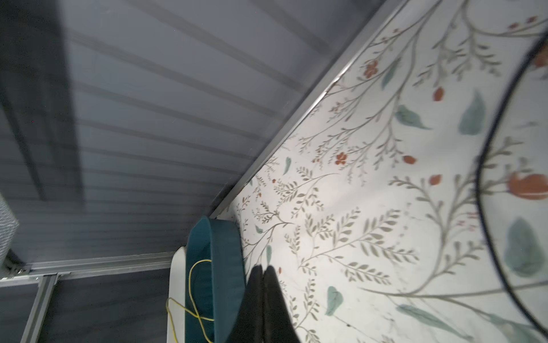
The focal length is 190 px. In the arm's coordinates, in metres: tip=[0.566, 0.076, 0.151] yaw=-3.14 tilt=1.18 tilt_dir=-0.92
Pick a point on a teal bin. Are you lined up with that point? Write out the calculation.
Teal bin: at (217, 282)
Where the gripper would land if it went straight down: (389, 262)
Offset right in the image: about -0.236 m
Offset up in the image: about -0.039 m
Image right, in the arm's axes = (cos(yaw), sin(yaw)) = (cos(-3.14), sin(-3.14)) = (-1.000, -0.002)
Image up, in the arm's axes = (-sin(yaw), cos(yaw)) = (0.002, -1.000)
Move = offset right * image right + offset up * image up = -0.236 * (-1.000, -0.002) + (-0.039) * (0.002, -1.000) = (0.236, 0.039) m
Target = tip + move = (0.566, 0.076) + (0.236, 0.039) = (0.802, 0.115) m
Distance to move = sqrt(0.236^2 + 0.039^2) = 0.239 m
Lined up (within 0.02 m)? 0.239 >= 0.02, so no
